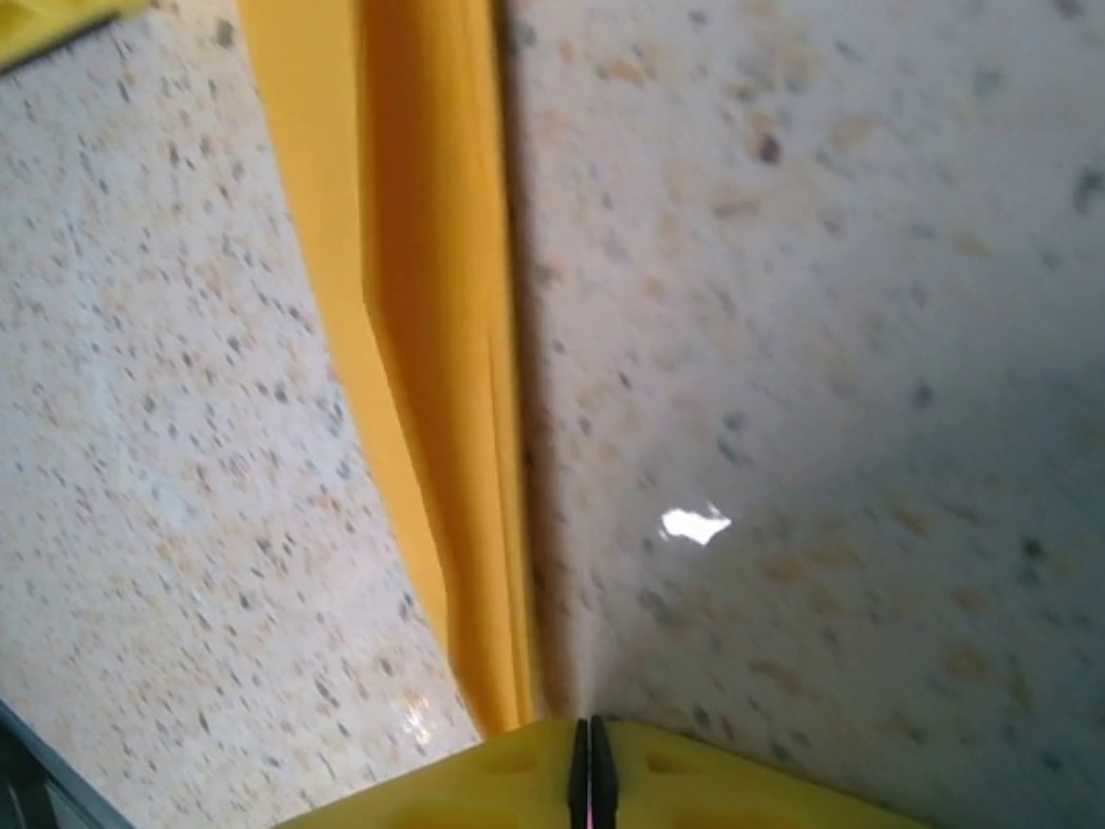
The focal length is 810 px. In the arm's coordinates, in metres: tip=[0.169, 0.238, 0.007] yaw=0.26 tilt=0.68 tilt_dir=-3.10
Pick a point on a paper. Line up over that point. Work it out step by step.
Paper: pixel (421, 267)
Spot straight below the gripper: (601, 751)
Offset right in the picture ≈ -0.020 m
Offset up in the picture ≈ 0.055 m
Picture right, in the arm's axes = (cos(yaw), sin(yaw)) = (cos(0.26), sin(0.26)) = (0.966, 0.257)
Picture up, in the arm's axes = (-sin(yaw), cos(yaw)) = (-0.257, 0.966)
Move = offset right * picture right + offset up * picture up = -0.020 * (0.966, 0.257) + 0.055 * (-0.257, 0.966) = (-0.033, 0.048) m
New position = tip + move = (0.169, 0.238) + (-0.033, 0.048) = (0.136, 0.286) m
Distance to move = sqrt((-0.033)^2 + 0.048^2) = 0.058 m
Lined up before moving (within 0.02 m)? 0.058 >= 0.02, so no
